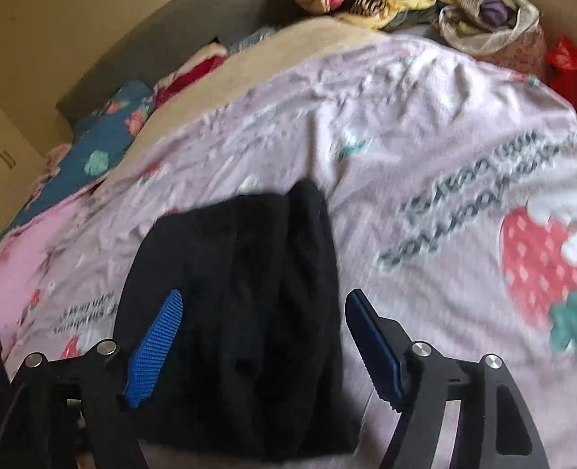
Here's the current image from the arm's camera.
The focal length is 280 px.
Depth to the spot at column 75, row 36, please.
1272 millimetres
Depth to the spot at column 29, row 178, please.
1765 millimetres
Depth to the spot at column 261, row 21, please.
1401 millimetres
Depth to the spot at column 485, row 227, please.
169 millimetres
Depth to the spot at column 57, row 315, please.
379 millimetres
